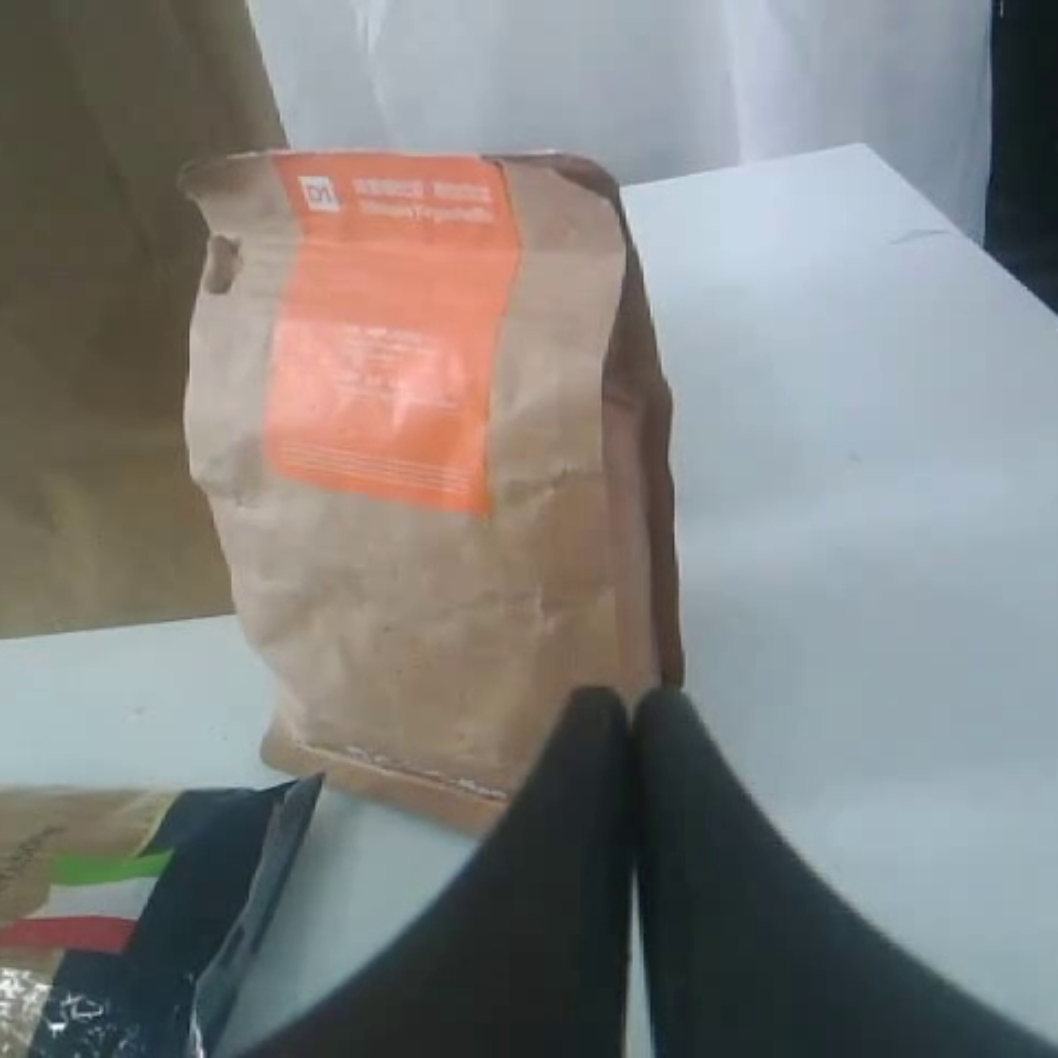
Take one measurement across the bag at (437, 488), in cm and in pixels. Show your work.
Real size: about 13.5 cm
Endpoints: (209, 500), (669, 477)
Apparent size = sqrt((669 - 209)^2 + (500 - 477)^2) = 461 px
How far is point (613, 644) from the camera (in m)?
0.28
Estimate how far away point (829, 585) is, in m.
0.38
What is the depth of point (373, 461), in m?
0.28
